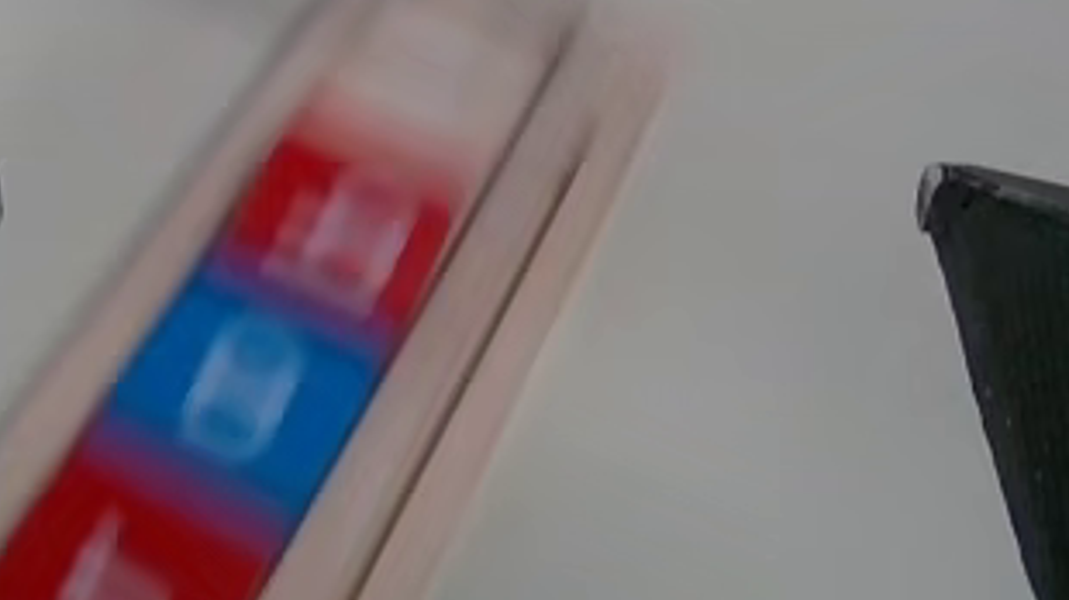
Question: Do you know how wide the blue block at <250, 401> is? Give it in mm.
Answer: I'd put it at 31 mm.

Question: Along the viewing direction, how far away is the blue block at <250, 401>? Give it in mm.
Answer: Somewhere near 193 mm.

